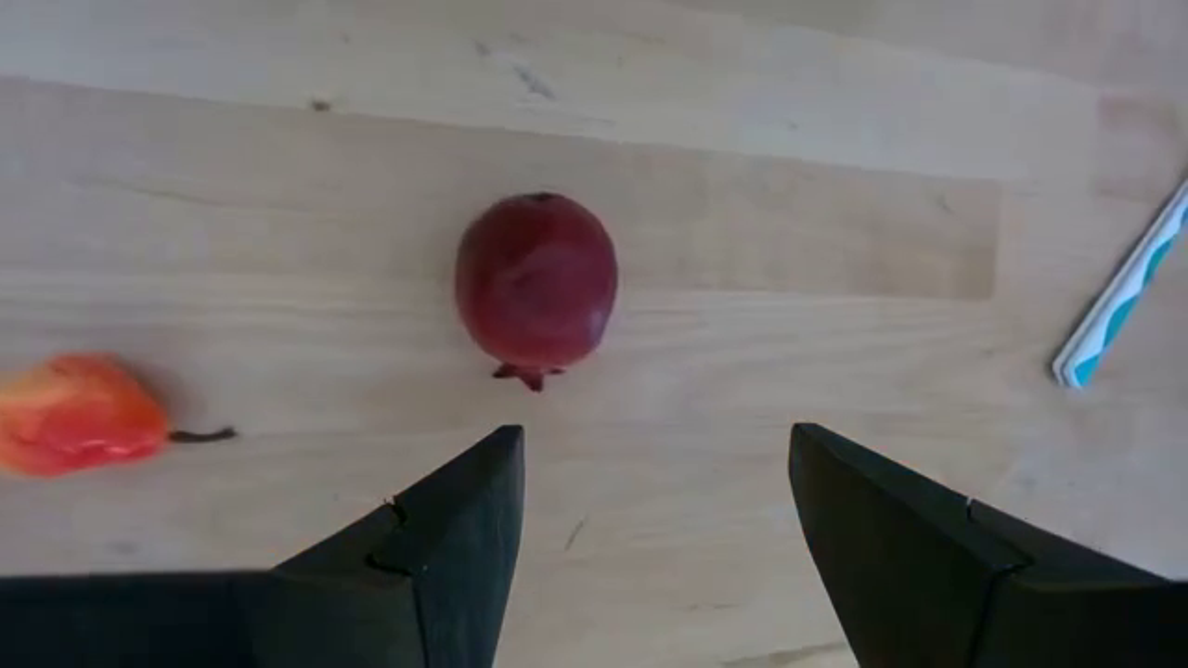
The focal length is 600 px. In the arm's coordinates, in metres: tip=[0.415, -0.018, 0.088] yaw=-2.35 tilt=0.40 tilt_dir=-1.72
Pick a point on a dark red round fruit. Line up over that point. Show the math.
Dark red round fruit: pixel (539, 268)
Spot straight below the gripper: (547, 372)
Error right in the image ≈ -0.008 m
Error up in the image ≈ 0.033 m
Image right, in the arm's axes = (cos(yaw), sin(yaw)) = (cos(-2.35), sin(-2.35)) = (-0.703, -0.711)
Image up, in the arm's axes = (-sin(yaw), cos(yaw)) = (0.711, -0.703)
Move = error right × image right + error up × image up = -0.008 × (-0.703, -0.711) + 0.033 × (0.711, -0.703) = (0.029, -0.018) m
Target = tip + move = (0.415, -0.018) + (0.029, -0.018) = (0.444, -0.036) m
Distance to move = √(0.029² + (-0.018)²) = 0.034 m
Already lined up (within 0.02 m)? 0.034 ≥ 0.02, so no
